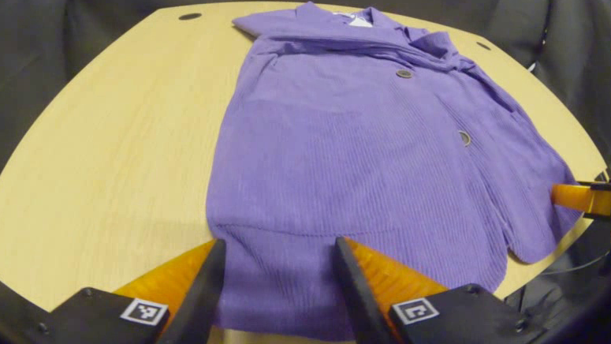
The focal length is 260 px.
The purple garment at (365, 151) vs the point at (388, 217), which is nearer the lens?
The point at (388, 217)
Give the 3D distance separating the purple garment at (365, 151) and the pale wooden table at (117, 128).
25.7 cm
depth of the pale wooden table at (117, 128)
21.2 cm
Tell me the distance between the camera and the point at (236, 171).
19.4 cm
Distance from camera: which is greater, the point at (422, 236) or the point at (290, 75)?
The point at (290, 75)
